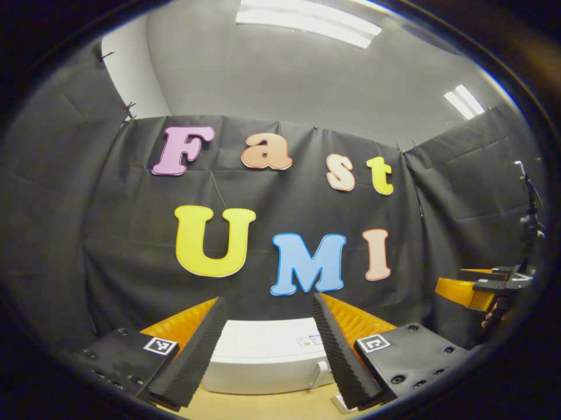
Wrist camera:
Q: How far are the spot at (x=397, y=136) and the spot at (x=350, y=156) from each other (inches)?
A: About 82.2 in
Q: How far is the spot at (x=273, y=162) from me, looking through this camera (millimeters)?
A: About 931 mm
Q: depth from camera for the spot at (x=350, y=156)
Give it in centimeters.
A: About 106.6 cm
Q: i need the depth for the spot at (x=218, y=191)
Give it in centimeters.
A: About 81.5 cm
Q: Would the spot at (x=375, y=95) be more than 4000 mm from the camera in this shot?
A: No
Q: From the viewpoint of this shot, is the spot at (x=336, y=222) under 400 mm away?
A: No
